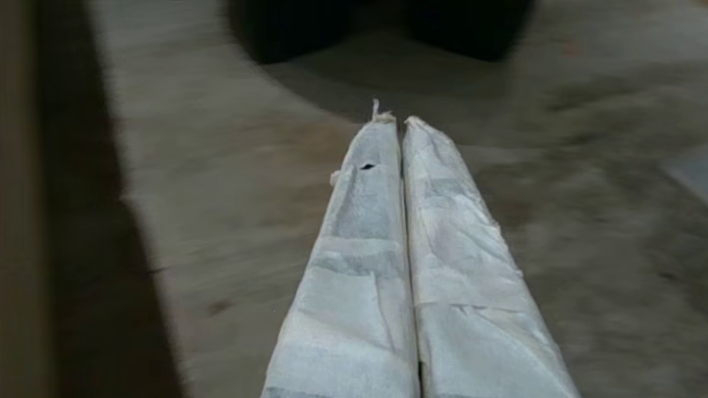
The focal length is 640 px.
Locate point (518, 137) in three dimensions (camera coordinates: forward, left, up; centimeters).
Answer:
(120.9, -31.2, 11.8)

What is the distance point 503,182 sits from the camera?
1116 millimetres

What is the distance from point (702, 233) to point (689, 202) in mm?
74

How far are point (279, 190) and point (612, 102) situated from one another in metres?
0.73

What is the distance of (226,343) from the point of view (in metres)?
0.85

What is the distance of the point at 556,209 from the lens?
107.9cm

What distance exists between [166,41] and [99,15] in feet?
0.65

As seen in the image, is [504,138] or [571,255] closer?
[571,255]

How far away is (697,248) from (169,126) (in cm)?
92.9

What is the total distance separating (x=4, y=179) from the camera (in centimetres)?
53.0

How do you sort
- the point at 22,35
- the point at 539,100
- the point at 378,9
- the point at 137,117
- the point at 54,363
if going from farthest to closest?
the point at 378,9 > the point at 539,100 > the point at 137,117 > the point at 22,35 > the point at 54,363

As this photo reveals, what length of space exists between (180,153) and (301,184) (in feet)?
0.74

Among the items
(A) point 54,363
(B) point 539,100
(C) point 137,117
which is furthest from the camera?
(B) point 539,100

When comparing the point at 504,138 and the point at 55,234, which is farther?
the point at 504,138

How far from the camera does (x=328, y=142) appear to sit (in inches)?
45.34

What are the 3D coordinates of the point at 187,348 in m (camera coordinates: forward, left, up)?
(0.838, 0.220, -0.197)

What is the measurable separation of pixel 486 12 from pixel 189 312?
860mm

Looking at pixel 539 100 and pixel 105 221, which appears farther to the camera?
pixel 539 100

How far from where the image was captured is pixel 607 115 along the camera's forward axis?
4.218 feet

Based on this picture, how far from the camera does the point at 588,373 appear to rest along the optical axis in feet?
2.82

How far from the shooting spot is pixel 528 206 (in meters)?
1.08

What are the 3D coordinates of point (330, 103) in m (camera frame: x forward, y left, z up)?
(1.240, 0.046, 0.190)

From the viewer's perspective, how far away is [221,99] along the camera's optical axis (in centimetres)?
122.4
